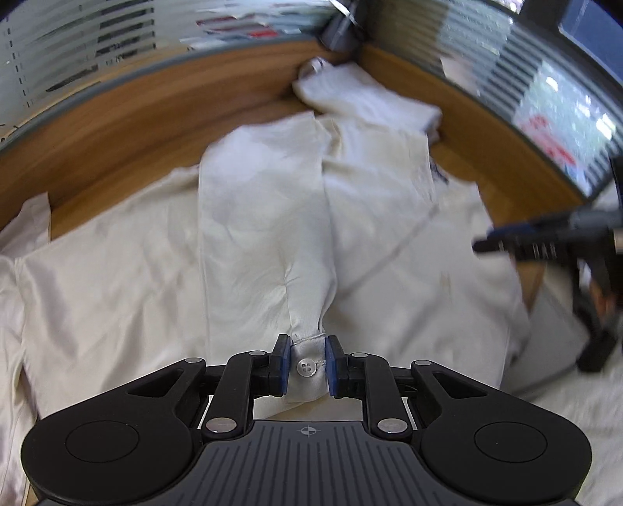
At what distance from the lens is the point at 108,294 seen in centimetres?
25.5

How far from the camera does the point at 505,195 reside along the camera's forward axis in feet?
1.53

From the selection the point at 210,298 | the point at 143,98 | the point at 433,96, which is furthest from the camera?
the point at 433,96

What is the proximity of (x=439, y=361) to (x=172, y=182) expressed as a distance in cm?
38.6

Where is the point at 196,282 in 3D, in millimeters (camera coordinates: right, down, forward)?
(-114, 11, 281)

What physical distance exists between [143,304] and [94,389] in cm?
10.3

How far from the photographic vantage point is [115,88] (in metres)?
0.27

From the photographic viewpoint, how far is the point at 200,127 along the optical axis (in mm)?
419

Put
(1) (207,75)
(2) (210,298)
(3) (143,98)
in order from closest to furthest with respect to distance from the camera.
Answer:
(2) (210,298) → (3) (143,98) → (1) (207,75)

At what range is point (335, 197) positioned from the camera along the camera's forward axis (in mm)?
366

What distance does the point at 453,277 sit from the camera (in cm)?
33.8

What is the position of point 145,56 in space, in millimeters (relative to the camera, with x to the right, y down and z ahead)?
(-220, -289, 264)

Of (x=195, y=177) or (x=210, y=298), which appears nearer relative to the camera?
(x=210, y=298)

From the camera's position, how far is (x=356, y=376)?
0.314ft

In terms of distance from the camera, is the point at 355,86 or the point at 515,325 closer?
the point at 515,325

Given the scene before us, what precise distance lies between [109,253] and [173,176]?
0.14 metres

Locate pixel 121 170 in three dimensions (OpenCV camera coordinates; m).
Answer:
(-0.278, -0.150, 0.350)

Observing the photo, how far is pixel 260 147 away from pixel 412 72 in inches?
14.63

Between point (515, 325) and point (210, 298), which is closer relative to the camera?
point (210, 298)

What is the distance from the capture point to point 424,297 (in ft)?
1.03

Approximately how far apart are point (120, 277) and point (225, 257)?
12.1cm

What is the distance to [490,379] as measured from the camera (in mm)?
266

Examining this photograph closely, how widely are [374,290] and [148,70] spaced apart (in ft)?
1.36
